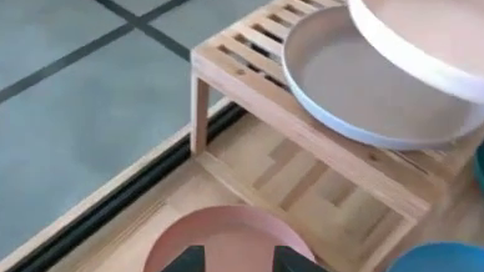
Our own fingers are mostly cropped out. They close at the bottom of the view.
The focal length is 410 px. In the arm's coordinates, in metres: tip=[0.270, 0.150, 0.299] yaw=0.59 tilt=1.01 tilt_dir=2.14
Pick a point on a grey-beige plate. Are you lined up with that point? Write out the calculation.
Grey-beige plate: pixel (373, 85)
Where the gripper would land if lowered vertically: below the image
Error right in the image ≈ 0.141 m
Error up in the image ≈ 0.245 m
Image right, in the arm's axes = (cos(yaw), sin(yaw)) = (cos(0.59), sin(0.59)) = (0.831, 0.556)
Image up, in the arm's axes = (-sin(yaw), cos(yaw)) = (-0.556, 0.831)
Move = error right * image right + error up * image up = 0.141 * (0.831, 0.556) + 0.245 * (-0.556, 0.831) = (-0.019, 0.282) m
Goal = tip + move = (0.270, 0.150) + (-0.019, 0.282) = (0.251, 0.432) m
Length of the move = sqrt((-0.019)^2 + 0.282^2) = 0.283 m
Lined up (within 0.02 m)? 0.283 >= 0.02, so no
